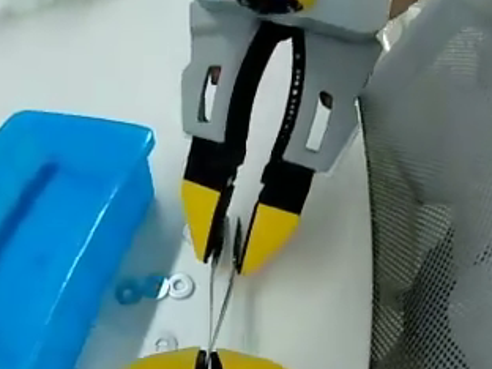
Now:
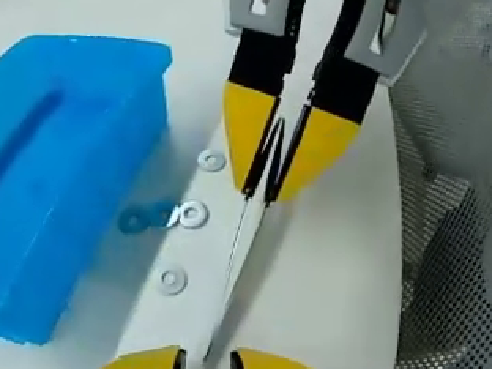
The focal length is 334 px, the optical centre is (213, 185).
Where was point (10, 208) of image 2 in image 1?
[16, 280]
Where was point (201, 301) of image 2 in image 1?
hidden
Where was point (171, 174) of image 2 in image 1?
[159, 248]
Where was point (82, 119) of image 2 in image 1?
[76, 192]
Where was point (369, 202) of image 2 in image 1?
[340, 265]
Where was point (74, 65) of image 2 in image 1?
[65, 142]
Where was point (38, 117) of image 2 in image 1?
[35, 189]
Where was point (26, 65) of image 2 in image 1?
[20, 141]
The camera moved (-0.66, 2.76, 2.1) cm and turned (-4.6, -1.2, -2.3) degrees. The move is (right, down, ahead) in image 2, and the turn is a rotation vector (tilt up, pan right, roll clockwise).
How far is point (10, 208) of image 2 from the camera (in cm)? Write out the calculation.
Same point in image 1: (16, 280)
Lens distortion: too large to triangulate
Estimated depth: about 17.1 cm
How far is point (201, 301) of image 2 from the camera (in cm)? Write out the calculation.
Same point in image 1: hidden, so can't triangulate
Estimated depth: about 14.5 cm
